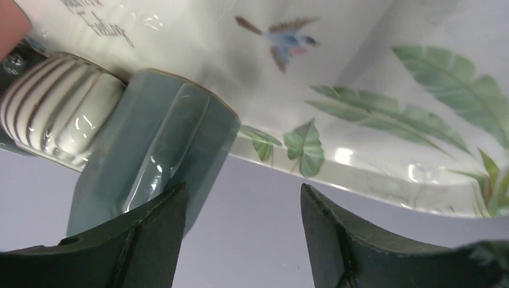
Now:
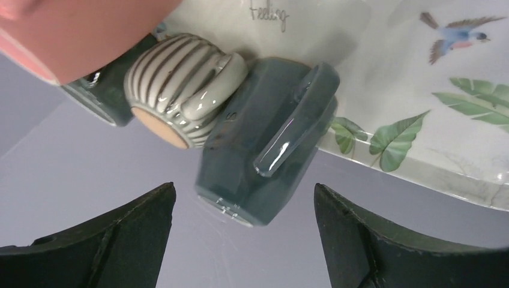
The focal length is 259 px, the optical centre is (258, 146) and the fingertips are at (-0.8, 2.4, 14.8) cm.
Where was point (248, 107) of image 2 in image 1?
[121, 130]
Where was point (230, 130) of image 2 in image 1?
[103, 159]
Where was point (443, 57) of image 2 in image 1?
[289, 65]
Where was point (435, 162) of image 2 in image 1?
[354, 164]
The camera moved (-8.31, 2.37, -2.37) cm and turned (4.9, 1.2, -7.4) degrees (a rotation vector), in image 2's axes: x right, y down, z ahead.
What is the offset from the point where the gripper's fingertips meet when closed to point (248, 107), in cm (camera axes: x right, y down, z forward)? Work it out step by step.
Match in image 1: (121, 130)
Lens distortion: small
Corrected for the turn = (121, 130) rotated by (-4.9, -1.2, 7.4) degrees = (116, 134)
Disparity in x = 116 - 248 = -132 px
Pixels from centre = 116 - 258 = -142 px
Depth = (focal length × move right - pixels from centre × move ahead) / disparity = (259 × (-8.31) - (-142) × (-2.37)) / (-132) = (-2152.29 - 336.54) / (-132) = -2488.83 / (-132) = 18.9 cm
Right of the camera = (x - centre x) × depth / focal length = (248 - 258) × 18.9 / 259 = -0.7 cm
Down from the camera = (y - centre y) × depth / focal length = (107 - 146) × 18.9 / 259 = -2.8 cm
Offset = (right, down, depth) - fingertips = (-0.7, -2.8, 18.9) - (-0.8, 2.4, 14.8) = (0.1, -5.2, 4.1) cm
Would closing now pinch that exact spot? no
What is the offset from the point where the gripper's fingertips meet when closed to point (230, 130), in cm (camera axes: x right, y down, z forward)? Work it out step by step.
Match in image 1: (103, 159)
Lens distortion: small
Corrected for the turn = (103, 159) rotated by (-4.9, -1.2, 7.4) degrees = (93, 161)
Disparity in x = 93 - 230 = -137 px
Pixels from centre = 93 - 258 = -165 px
Depth = (focal length × move right - pixels from centre × move ahead) / disparity = (259 × (-8.31) - (-165) × (-2.37)) / (-137) = (-2152.29 - 391.05) / (-137) = -2543.34 / (-137) = 18.6 cm
Right of the camera = (x - centre x) × depth / focal length = (230 - 258) × 18.6 / 259 = -2.0 cm
Down from the camera = (y - centre y) × depth / focal length = (130 - 146) × 18.6 / 259 = -1.1 cm
Offset = (right, down, depth) - fingertips = (-2.0, -1.1, 18.6) - (-0.8, 2.4, 14.8) = (-1.2, -3.5, 3.8) cm
Would closing now pinch that exact spot? no
